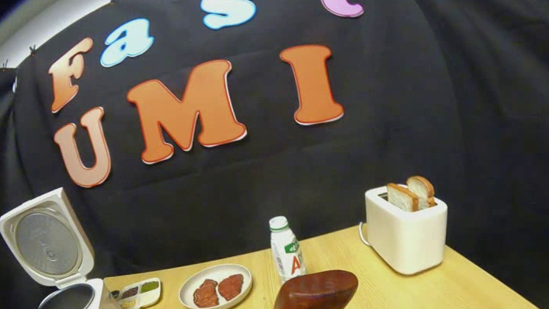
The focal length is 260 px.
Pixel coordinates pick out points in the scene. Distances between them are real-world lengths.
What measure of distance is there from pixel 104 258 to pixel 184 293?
0.588m

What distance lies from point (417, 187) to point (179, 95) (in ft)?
2.366

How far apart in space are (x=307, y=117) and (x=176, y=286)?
27.58 inches

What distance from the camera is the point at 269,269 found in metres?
0.585

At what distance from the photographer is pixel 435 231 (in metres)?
0.377

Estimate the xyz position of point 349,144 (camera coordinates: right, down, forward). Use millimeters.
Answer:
(239, -41, 773)

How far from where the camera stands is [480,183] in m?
0.645

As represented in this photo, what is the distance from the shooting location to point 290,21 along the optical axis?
0.737 meters

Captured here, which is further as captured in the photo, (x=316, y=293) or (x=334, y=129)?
(x=334, y=129)

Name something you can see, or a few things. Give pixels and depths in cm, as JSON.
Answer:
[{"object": "toaster", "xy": [406, 236], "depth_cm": 38.9}]

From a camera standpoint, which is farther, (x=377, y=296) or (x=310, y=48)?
(x=310, y=48)

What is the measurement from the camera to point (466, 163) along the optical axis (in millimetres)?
716

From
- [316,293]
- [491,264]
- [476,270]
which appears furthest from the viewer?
[491,264]

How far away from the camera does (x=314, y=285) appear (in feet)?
0.257

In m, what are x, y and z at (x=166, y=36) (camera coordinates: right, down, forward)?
(-0.377, -0.492, 0.730)

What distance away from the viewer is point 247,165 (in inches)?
30.27

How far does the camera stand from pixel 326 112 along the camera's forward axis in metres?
0.764

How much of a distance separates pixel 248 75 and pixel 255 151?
0.895ft
